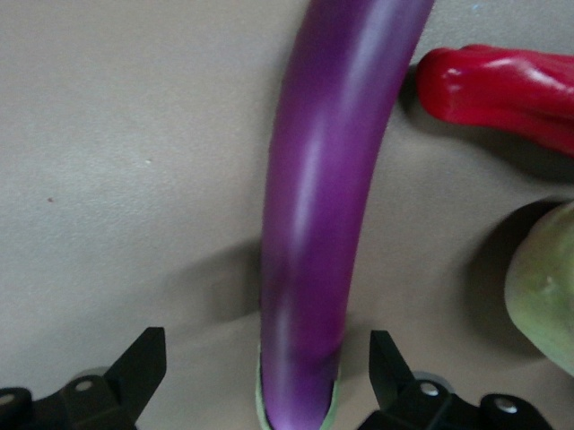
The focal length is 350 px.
(1) Would it be a mistake to describe the red chili pepper located at <517, 91> as being to the left of the purple eggplant in this photo?
1) yes
2) no
Solution: 1
(2) Sliding the red chili pepper located at <517, 91> straight sideways out of the frame, which way is the shorter trip, right or left?
1) left
2) right
Solution: 2
